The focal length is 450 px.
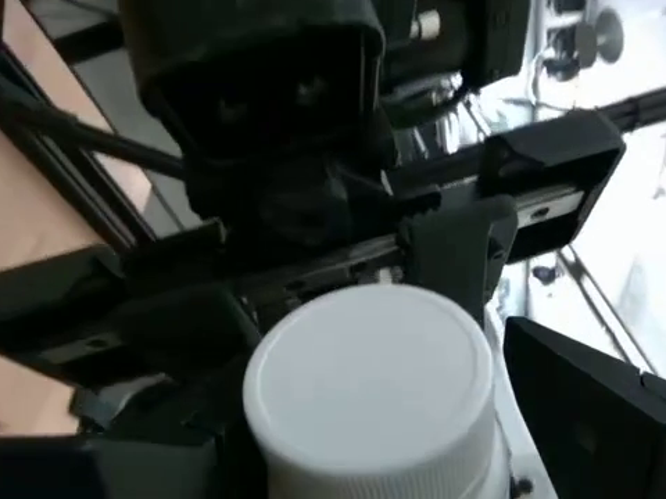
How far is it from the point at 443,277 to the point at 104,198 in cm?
56.9

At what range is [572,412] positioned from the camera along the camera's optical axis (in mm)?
75

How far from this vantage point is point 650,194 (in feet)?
9.251

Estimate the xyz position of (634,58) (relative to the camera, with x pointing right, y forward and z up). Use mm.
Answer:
(1959, 2782, 1239)

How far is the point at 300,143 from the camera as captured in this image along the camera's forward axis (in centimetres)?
12.6

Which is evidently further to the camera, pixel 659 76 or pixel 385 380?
pixel 659 76

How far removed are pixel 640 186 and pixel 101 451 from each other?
3577 millimetres

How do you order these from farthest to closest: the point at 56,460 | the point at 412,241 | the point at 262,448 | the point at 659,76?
the point at 659,76 > the point at 412,241 > the point at 262,448 > the point at 56,460

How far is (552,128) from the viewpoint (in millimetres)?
124

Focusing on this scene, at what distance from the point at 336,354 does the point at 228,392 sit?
18mm

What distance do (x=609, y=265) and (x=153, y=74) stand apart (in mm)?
3778

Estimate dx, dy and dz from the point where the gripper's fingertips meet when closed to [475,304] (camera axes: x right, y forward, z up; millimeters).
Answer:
(21, 9, 6)

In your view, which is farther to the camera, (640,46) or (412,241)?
(640,46)

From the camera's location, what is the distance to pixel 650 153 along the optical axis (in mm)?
2779

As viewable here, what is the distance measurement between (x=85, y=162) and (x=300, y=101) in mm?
541

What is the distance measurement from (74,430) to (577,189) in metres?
0.495

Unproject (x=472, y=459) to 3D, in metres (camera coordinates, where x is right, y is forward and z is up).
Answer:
(0.019, 0.060, -0.029)

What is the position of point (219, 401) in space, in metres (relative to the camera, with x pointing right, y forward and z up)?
(-0.017, 0.068, -0.023)

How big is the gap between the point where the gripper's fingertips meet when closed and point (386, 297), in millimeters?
32

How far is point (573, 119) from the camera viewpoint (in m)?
0.125

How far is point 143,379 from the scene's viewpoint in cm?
14.8

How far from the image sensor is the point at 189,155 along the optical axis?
11.9 centimetres

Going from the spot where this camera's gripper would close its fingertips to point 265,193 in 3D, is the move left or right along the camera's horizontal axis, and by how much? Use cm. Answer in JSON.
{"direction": "left", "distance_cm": 3.5}

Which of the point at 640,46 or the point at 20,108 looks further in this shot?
the point at 640,46

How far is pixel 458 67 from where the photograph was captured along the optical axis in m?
0.182

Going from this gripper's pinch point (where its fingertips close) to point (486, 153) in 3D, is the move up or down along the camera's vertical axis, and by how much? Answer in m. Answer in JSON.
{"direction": "up", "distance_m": 0.049}

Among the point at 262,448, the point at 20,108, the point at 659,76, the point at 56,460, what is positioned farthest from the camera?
the point at 659,76
